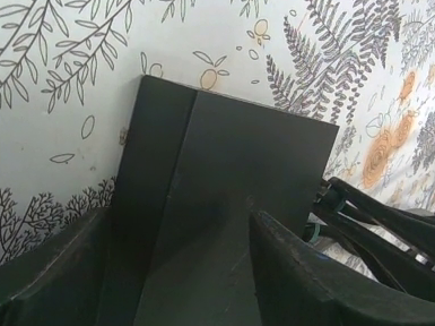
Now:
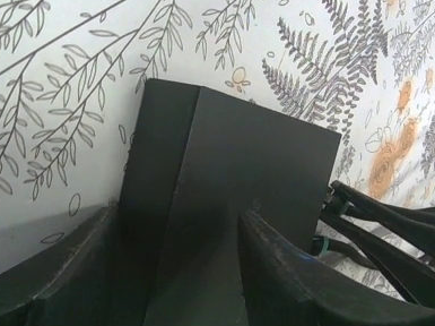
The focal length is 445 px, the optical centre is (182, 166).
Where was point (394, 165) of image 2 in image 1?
[389, 155]
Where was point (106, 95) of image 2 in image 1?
[133, 17]
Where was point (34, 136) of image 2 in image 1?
[58, 44]
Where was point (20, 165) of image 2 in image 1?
[40, 72]
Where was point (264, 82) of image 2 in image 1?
[283, 40]
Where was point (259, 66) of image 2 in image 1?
[280, 22]
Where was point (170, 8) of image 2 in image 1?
out of view
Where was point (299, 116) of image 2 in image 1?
[310, 84]
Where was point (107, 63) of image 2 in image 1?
out of view
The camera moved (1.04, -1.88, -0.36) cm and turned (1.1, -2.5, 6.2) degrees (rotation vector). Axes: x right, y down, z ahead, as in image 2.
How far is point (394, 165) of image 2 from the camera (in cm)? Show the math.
Match in image 1: (389, 155)
Lens distortion: small
Corrected for the turn = (389, 155) rotated by (-1.1, 2.5, -6.2) degrees = (411, 140)
Disparity in y = 140 - 165 = -25 px
Pixels from centre = 140 - 166 = -26 px
Depth = (focal length · move down - pixels from centre · move ahead) / disparity = (445 · (-1.88) - (-26) · (-0.36)) / (-25) = (-836.6 - 9.36) / (-25) = -845.96 / (-25) = 33.8 cm
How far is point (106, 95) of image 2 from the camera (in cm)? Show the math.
Match in image 1: (133, 17)
Lens distortion: small
Corrected for the turn = (133, 17) rotated by (-1.1, 2.5, -6.2) degrees = (138, 32)
Disparity in y = 32 - 95 = -63 px
Pixels from centre = 32 - 166 = -134 px
Depth = (focal length · move down - pixels from centre · move ahead) / disparity = (445 · (-1.88) - (-134) · (-0.36)) / (-63) = (-836.6 - 48.24) / (-63) = -884.84 / (-63) = 14.0 cm
